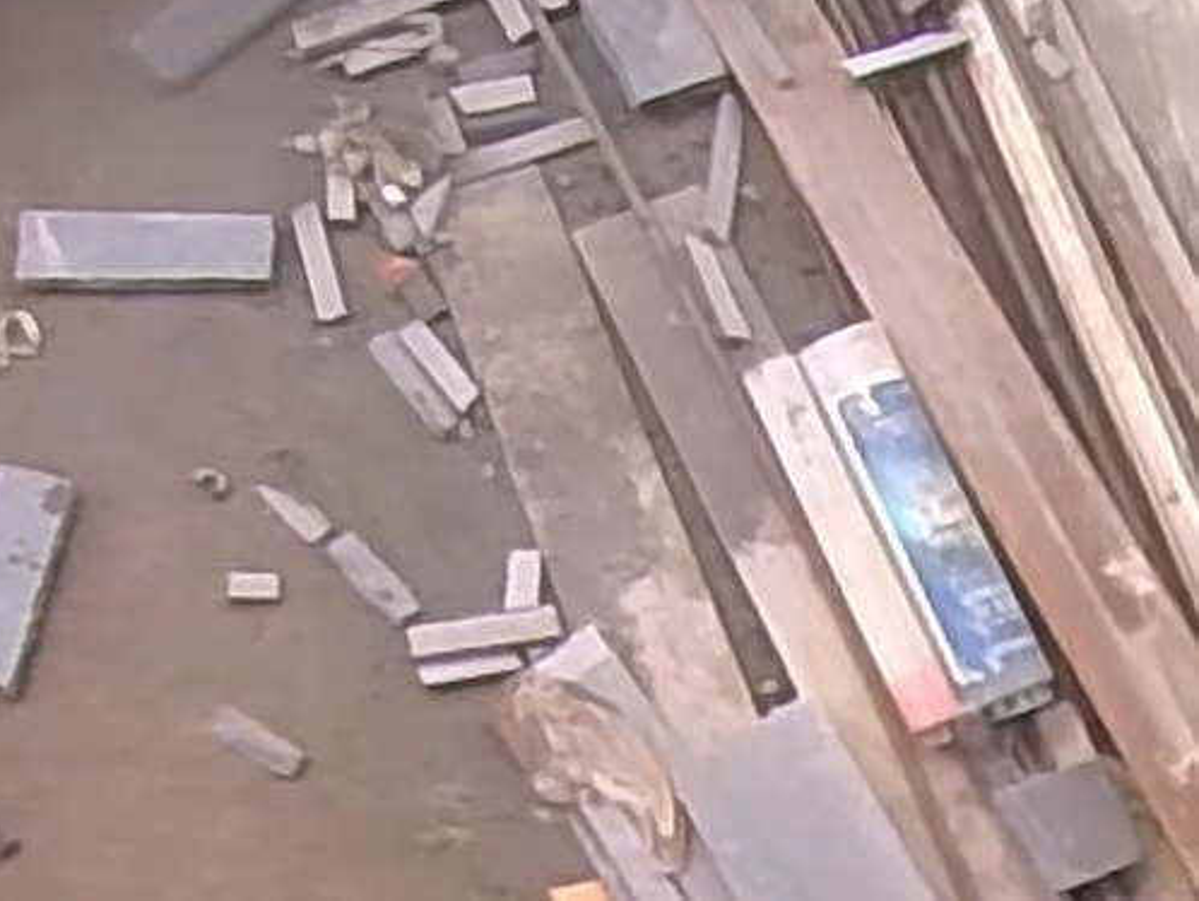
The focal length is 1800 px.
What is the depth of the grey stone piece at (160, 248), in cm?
118.1
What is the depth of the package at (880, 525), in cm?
110.6
